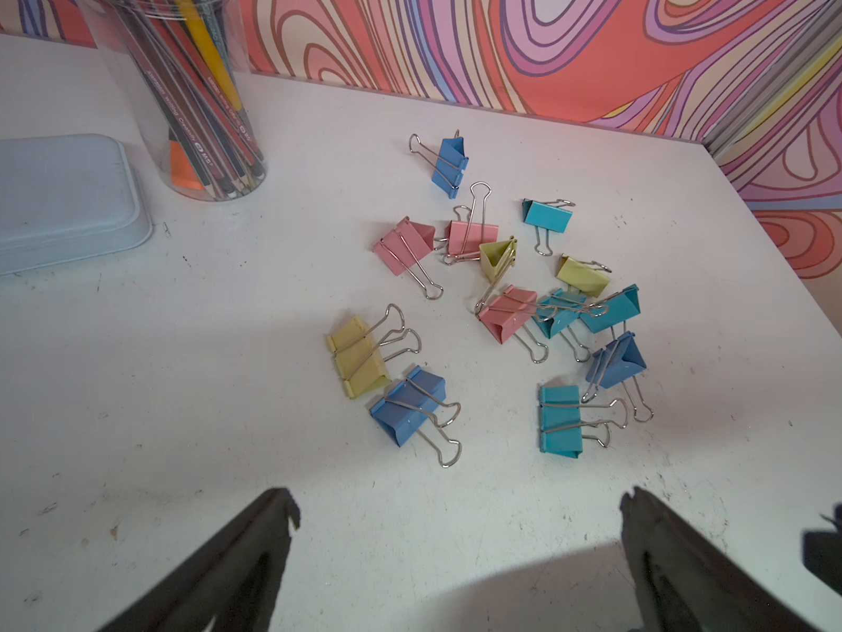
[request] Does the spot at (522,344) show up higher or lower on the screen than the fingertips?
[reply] Higher.
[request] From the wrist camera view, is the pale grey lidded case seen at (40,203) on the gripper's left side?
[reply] Yes.
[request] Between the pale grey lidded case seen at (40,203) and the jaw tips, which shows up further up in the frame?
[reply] The pale grey lidded case seen at (40,203).
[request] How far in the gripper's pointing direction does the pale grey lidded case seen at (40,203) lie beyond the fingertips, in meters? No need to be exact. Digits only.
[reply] 0.18
